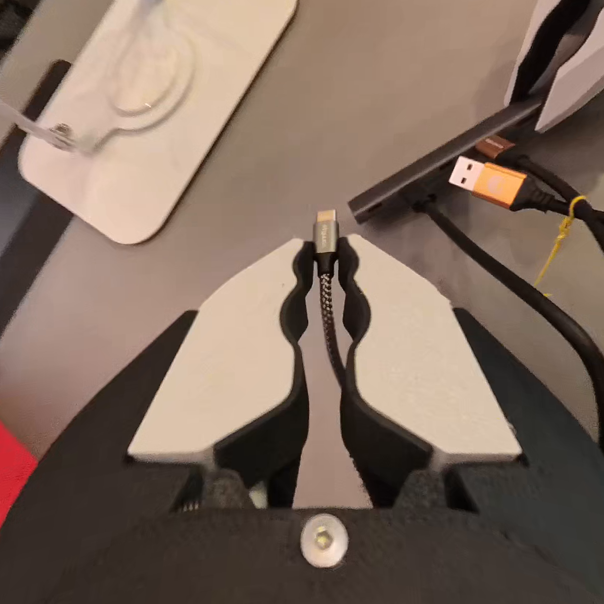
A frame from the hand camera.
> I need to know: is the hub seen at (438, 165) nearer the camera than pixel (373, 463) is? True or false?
False.
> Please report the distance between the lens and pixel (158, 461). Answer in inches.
2.6 in.
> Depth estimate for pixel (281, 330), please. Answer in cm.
8.8 cm.
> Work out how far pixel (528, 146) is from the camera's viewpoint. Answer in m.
0.194 m.
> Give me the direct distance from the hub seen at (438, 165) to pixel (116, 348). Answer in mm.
231 mm.
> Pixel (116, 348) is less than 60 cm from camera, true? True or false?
True.
